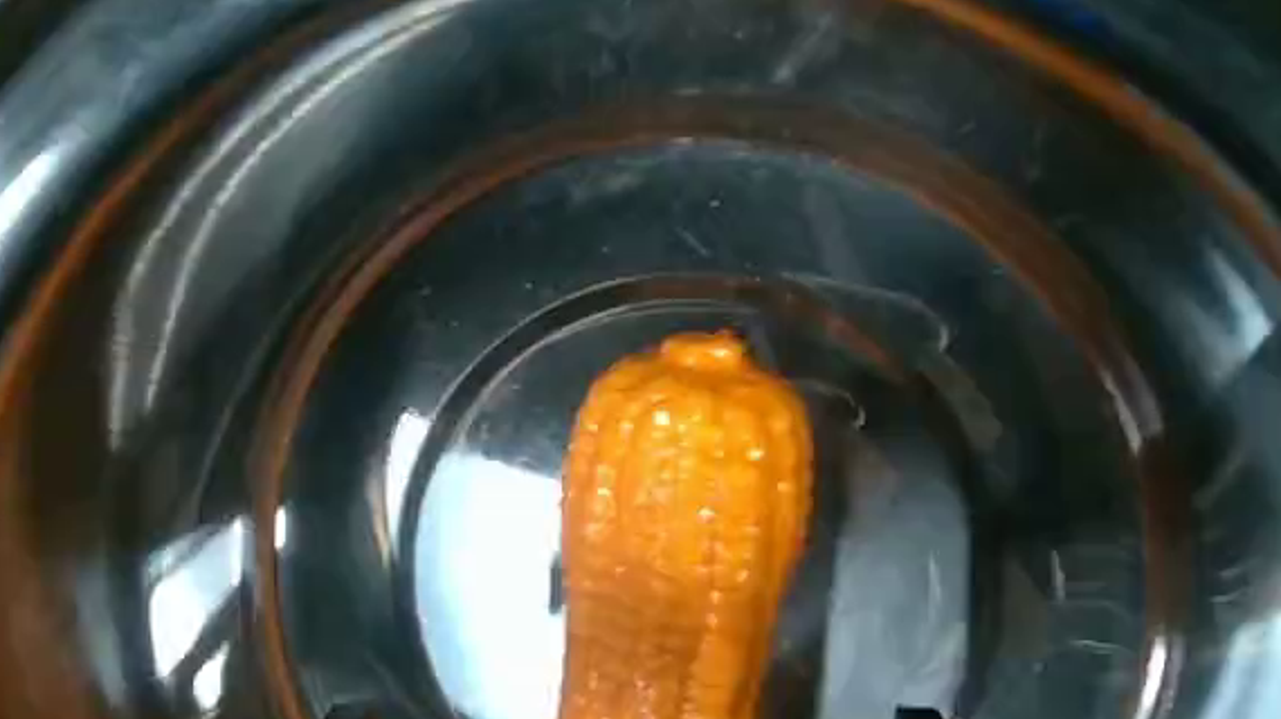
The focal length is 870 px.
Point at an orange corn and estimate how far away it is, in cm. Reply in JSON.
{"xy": [691, 452], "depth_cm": 14.7}
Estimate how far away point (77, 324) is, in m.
0.164
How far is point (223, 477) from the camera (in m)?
0.187
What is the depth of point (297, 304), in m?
0.186
